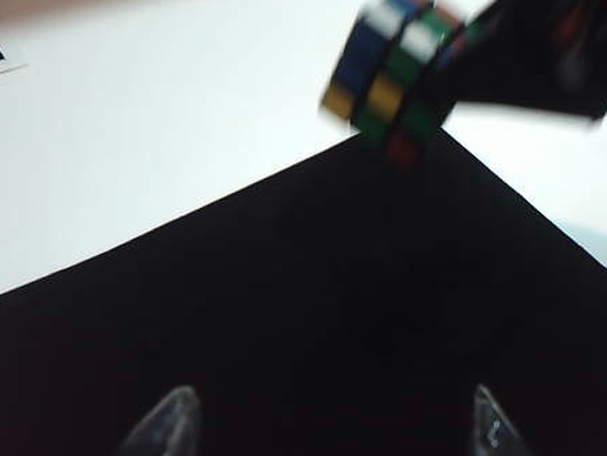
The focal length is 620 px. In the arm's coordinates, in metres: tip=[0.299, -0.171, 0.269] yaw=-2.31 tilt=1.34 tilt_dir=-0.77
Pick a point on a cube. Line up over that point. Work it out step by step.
Cube: pixel (390, 84)
Going straight down, the gripper lands: below the image
Error right in the image ≈ 0.014 m
Error up in the image ≈ 0.190 m
Image right, in the arm's axes = (cos(yaw), sin(yaw)) = (cos(-2.31), sin(-2.31)) = (-0.674, -0.739)
Image up, in the arm's axes = (-sin(yaw), cos(yaw)) = (0.739, -0.674)
Move = error right × image right + error up × image up = 0.014 × (-0.674, -0.739) + 0.190 × (0.739, -0.674) = (0.131, -0.138) m
New position = tip + move = (0.299, -0.171) + (0.131, -0.138) = (0.430, -0.309) m
Distance to move = √(0.131² + (-0.138)²) = 0.190 m
Lined up before moving (within 0.02 m)? 0.190 ≥ 0.02, so no
